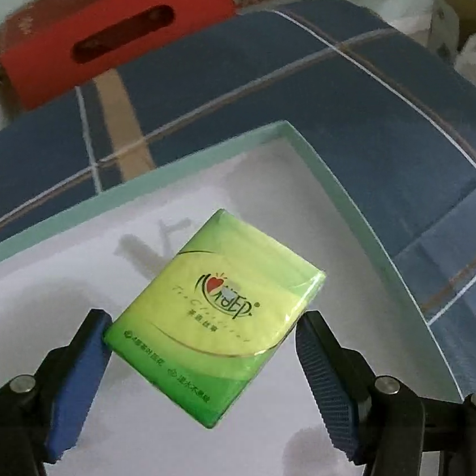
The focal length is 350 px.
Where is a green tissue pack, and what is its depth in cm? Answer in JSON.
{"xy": [199, 334], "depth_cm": 10.2}
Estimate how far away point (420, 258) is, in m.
0.167
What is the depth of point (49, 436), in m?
0.062
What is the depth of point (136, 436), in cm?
15.8
